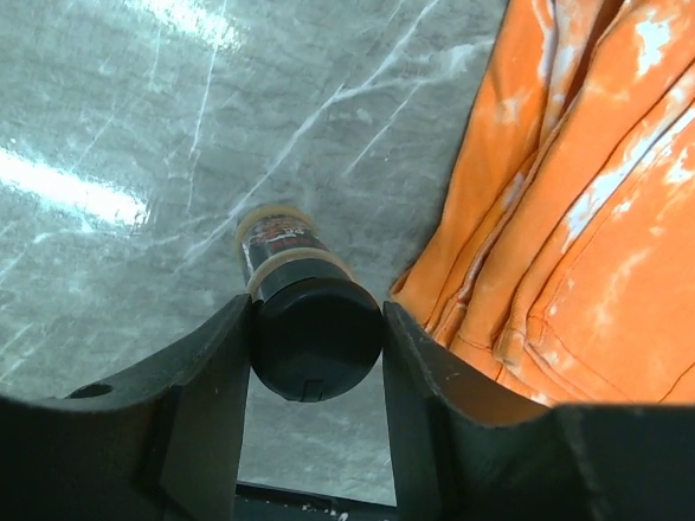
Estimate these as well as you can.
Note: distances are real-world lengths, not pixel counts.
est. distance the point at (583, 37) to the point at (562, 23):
0.5 inches
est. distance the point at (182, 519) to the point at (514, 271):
7.3 inches
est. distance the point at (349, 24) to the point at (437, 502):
8.0 inches
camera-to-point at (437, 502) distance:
2.7 inches
